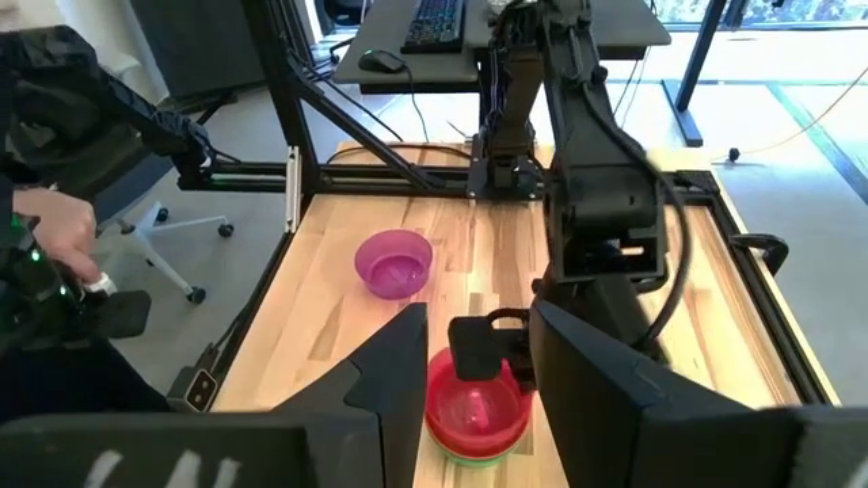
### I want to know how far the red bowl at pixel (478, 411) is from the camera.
Approx. 49.8 centimeters

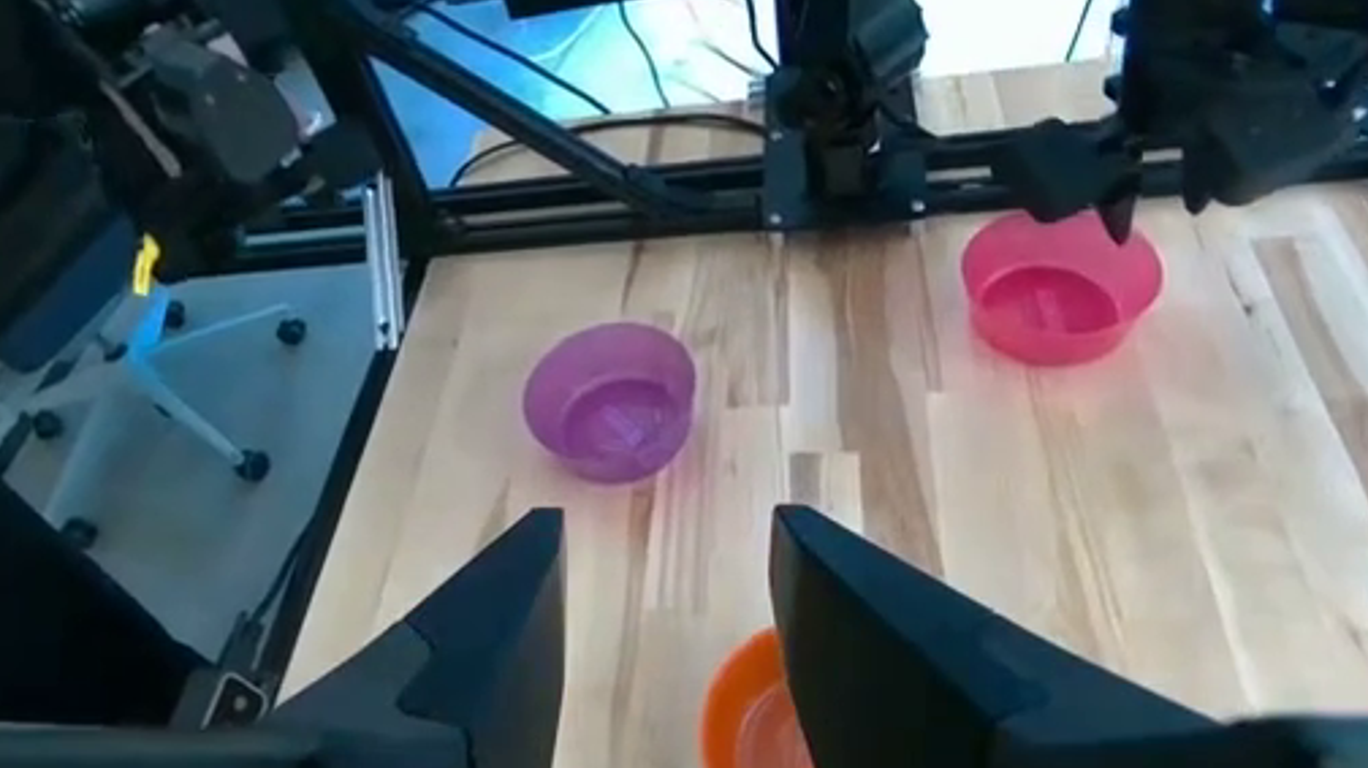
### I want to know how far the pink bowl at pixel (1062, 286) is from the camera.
Approx. 61.6 centimeters

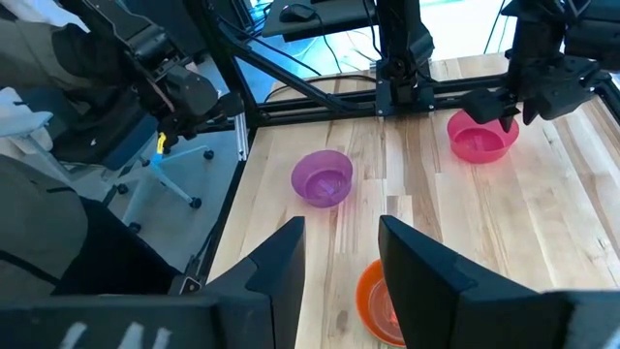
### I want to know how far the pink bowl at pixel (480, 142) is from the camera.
Approx. 60.7 centimeters

